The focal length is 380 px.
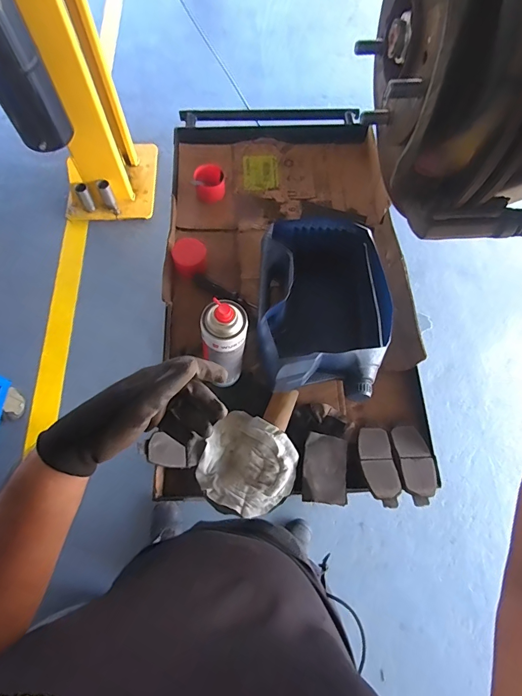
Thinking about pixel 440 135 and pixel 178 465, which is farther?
pixel 178 465

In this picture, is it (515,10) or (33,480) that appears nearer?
(515,10)

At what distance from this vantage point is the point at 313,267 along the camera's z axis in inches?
28.56

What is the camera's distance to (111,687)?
0.699ft

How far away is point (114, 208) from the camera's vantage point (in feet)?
5.946

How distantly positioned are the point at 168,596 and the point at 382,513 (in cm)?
125.7

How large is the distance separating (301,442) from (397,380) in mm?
212

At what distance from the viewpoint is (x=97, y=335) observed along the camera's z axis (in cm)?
164.6

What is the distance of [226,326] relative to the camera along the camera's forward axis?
0.519 m

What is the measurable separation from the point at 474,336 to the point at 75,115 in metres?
1.860

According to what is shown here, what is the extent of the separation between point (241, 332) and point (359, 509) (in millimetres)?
1111

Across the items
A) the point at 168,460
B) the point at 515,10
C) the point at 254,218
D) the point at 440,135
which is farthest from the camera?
the point at 254,218

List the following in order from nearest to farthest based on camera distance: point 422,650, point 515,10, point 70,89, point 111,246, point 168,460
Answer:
point 515,10 < point 168,460 < point 422,650 < point 70,89 < point 111,246

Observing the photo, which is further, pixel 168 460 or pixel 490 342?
pixel 490 342

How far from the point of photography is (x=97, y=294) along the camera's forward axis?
1.678 metres

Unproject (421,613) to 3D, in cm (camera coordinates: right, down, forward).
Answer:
(52.2, 86.3, 124.3)

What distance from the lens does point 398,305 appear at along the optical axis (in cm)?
70.5

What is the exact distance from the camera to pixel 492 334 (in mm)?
1627

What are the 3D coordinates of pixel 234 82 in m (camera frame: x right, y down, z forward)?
(-0.155, -1.556, 2.240)

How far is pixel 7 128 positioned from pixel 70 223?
0.755m

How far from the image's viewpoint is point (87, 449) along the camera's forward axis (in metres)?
0.327

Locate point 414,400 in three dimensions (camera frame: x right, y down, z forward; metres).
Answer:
(0.270, 0.093, 0.676)

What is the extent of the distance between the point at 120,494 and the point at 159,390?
1141 millimetres
